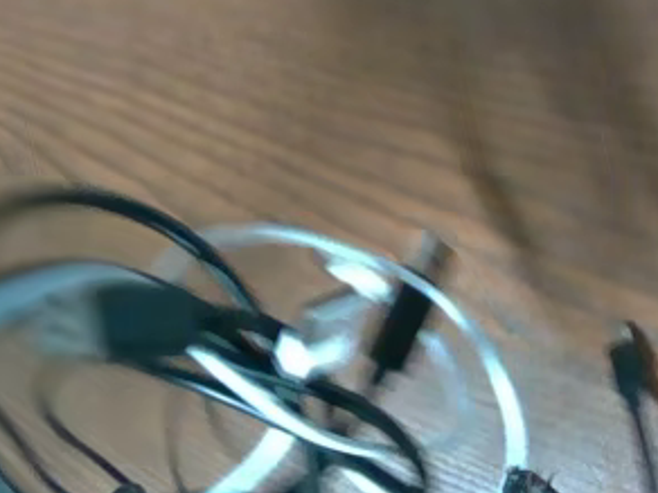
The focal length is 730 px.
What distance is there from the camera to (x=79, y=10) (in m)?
0.446

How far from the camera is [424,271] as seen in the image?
311 millimetres

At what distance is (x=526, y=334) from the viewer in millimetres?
287

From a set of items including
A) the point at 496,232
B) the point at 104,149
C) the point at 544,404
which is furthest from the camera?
the point at 104,149

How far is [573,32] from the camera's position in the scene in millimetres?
298

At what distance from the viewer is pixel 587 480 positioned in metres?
0.267

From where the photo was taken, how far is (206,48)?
1.285 feet

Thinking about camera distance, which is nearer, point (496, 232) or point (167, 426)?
point (496, 232)

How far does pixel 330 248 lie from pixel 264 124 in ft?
0.244

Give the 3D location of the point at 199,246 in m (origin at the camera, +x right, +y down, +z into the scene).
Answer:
(-0.066, 0.000, 0.372)

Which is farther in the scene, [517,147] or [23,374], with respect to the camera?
[23,374]

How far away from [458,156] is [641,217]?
0.077 metres

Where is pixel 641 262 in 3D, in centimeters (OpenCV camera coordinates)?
(11.4, 0.6, 27.1)

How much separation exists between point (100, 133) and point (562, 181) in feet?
0.856

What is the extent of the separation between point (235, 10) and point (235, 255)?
13.0 cm

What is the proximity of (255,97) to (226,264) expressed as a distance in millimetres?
85

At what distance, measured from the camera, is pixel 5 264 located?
1.463ft

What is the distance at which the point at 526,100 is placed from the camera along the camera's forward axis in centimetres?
30.2

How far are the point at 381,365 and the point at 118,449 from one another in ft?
0.522

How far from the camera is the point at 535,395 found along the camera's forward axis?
281 millimetres

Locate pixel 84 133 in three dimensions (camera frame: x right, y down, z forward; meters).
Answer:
(-0.143, -0.065, 0.427)

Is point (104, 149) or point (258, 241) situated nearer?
point (258, 241)

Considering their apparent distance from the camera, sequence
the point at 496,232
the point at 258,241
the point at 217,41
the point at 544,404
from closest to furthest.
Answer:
the point at 544,404, the point at 496,232, the point at 258,241, the point at 217,41
